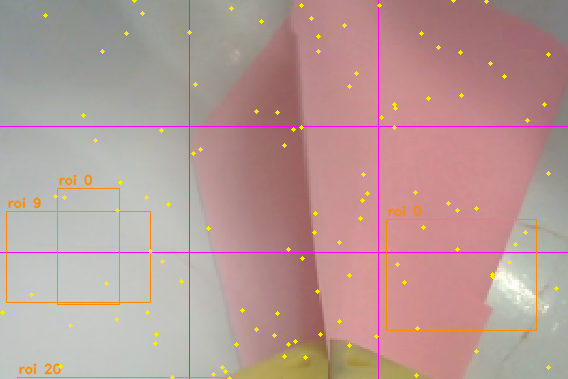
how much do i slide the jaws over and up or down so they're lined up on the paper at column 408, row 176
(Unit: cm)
Translate 2.4cm to the right and 2.8cm up.
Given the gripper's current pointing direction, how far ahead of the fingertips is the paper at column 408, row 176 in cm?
About 4.8cm.
